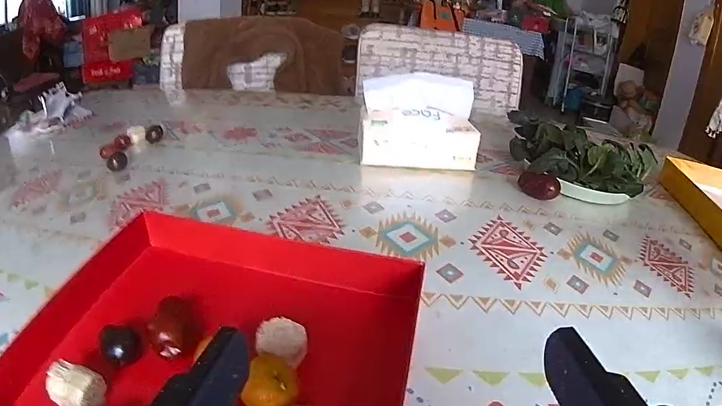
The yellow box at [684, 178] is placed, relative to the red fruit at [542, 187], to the right in this shot.
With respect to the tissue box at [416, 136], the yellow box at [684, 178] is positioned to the right in the frame.
